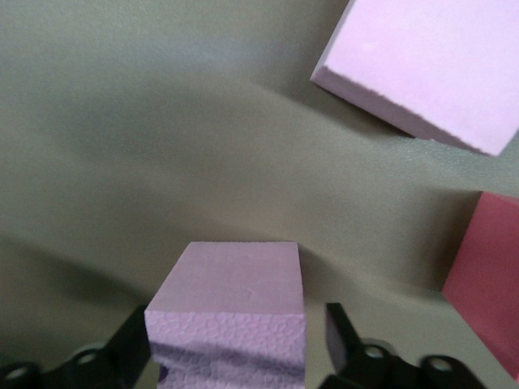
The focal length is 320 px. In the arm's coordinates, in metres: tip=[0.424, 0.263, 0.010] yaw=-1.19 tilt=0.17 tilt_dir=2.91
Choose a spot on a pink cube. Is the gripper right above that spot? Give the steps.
Pink cube: pixel (225, 322)
Spot straight below the gripper: (244, 294)
Error right in the image ≈ 0.003 m
Error up in the image ≈ 0.032 m (as if seen from straight overhead; perspective puts the point's pixel below the landing spot)
Image right, in the arm's axes = (cos(yaw), sin(yaw)) = (cos(-1.19), sin(-1.19)) = (0.372, -0.928)
Image up, in the arm's axes = (-sin(yaw), cos(yaw)) = (0.928, 0.372)
Move = error right × image right + error up × image up = 0.003 × (0.372, -0.928) + 0.032 × (0.928, 0.372) = (0.031, 0.009) m
Goal = tip + move = (0.424, 0.263) + (0.031, 0.009) = (0.455, 0.272) m
Distance to move = √(0.031² + 0.009²) = 0.032 m
Lined up (within 0.02 m)? 0.032 ≥ 0.02, so no
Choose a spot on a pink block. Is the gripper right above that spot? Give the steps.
Pink block: pixel (482, 285)
Spot straight below the gripper: (244, 294)
Error right in the image ≈ 0.109 m
Error up in the image ≈ 0.025 m
Image right, in the arm's axes = (cos(yaw), sin(yaw)) = (cos(-1.19), sin(-1.19)) = (0.372, -0.928)
Image up, in the arm's axes = (-sin(yaw), cos(yaw)) = (0.928, 0.372)
Move = error right × image right + error up × image up = 0.109 × (0.372, -0.928) + 0.025 × (0.928, 0.372) = (0.064, -0.092) m
Goal = tip + move = (0.424, 0.263) + (0.064, -0.092) = (0.488, 0.171) m
Distance to move = √(0.064² + (-0.092)²) = 0.112 m
Lined up (within 0.02 m)? 0.112 ≥ 0.02, so no
